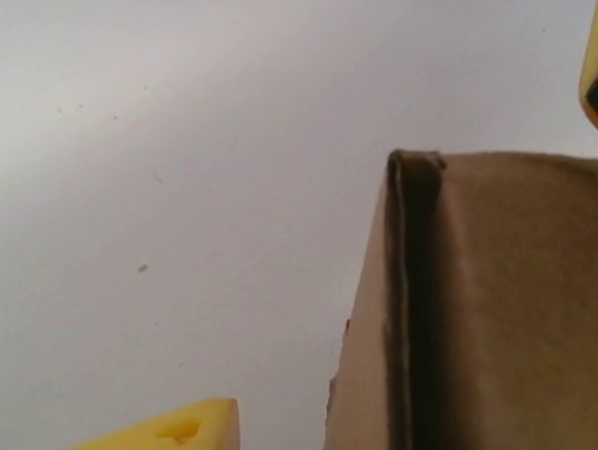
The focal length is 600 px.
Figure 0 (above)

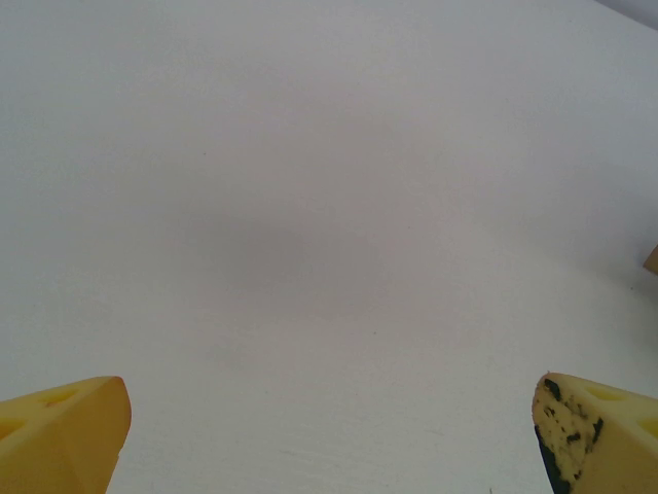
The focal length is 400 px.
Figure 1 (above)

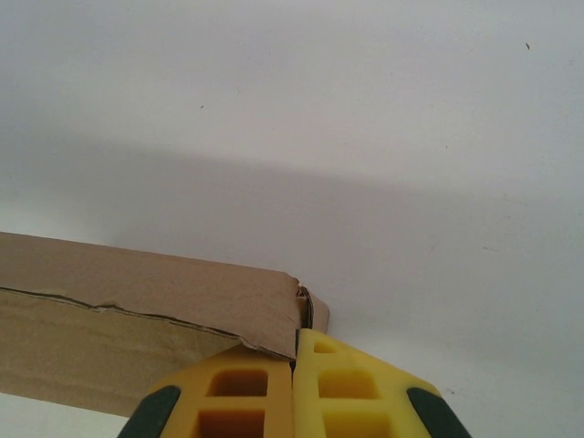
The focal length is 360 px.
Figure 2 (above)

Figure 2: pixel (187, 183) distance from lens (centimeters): 24.0
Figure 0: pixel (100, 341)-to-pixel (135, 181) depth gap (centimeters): 2.7
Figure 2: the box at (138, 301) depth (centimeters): 9.6
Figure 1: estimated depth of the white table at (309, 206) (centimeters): 26.2
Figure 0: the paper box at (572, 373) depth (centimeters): 6.1
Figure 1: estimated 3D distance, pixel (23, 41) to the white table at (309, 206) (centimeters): 20.8
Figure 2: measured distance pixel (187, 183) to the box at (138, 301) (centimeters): 15.4
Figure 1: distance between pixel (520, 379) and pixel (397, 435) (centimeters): 9.2
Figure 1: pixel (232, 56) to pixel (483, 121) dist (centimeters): 20.0
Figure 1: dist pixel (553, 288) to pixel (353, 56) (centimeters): 22.9
